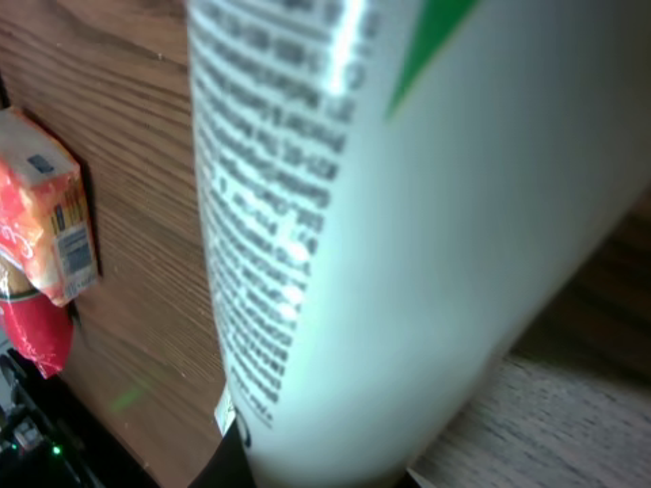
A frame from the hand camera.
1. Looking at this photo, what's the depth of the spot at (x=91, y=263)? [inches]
8.0
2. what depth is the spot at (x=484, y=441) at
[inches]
4.0
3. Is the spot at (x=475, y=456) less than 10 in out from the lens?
yes
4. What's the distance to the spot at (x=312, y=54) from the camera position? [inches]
1.8
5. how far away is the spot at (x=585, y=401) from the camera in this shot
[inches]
3.2
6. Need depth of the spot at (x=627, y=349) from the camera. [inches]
2.9
